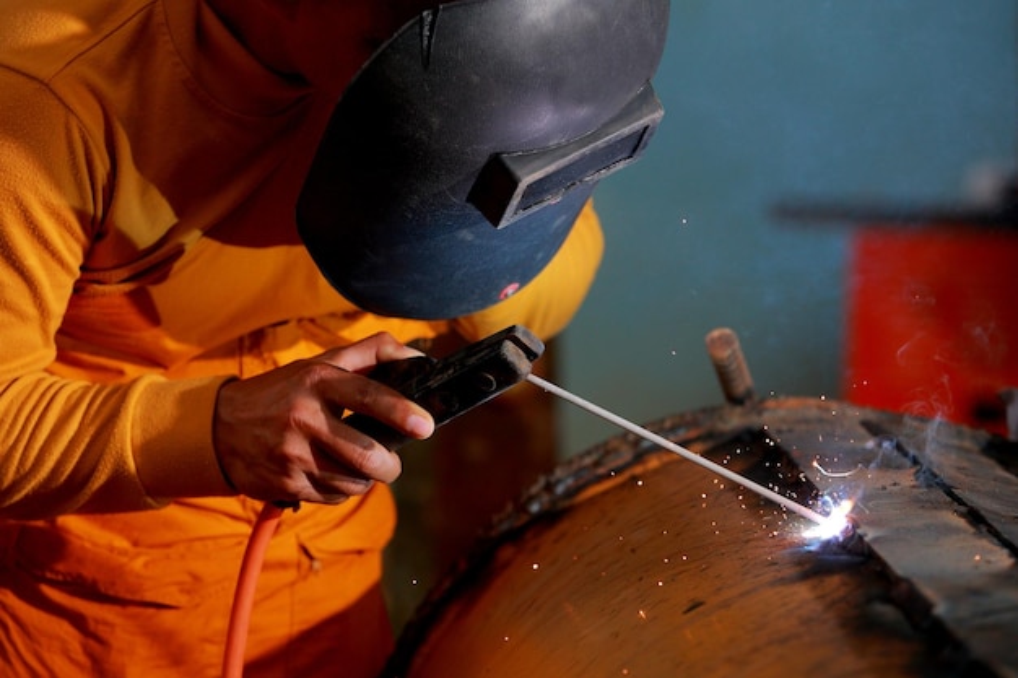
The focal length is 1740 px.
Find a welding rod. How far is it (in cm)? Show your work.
Position in the image: (674, 446)
Edges: (527, 374), (823, 521)
Size in pixels = sqrt((823 - 527)^2 + (521 - 374)^2) = 330 px
Physical size: about 26.7 cm
Depth = focal length * physical size / size in pixels = 1740 * 26.7 / 330 = 140.8 cm
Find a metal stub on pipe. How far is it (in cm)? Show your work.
Position in the image: (730, 366)
Edges: (716, 329), (743, 404)
Size in pixels = sqrt((743 - 716)^2 + (404 - 329)^2) = 80 px
Physical size: about 7.7 cm
Depth = focal length * physical size / size in pixels = 1740 * 7.7 / 80 = 167.5 cm
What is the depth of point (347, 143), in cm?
132.7
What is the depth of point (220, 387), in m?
1.48
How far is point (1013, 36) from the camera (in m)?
2.21
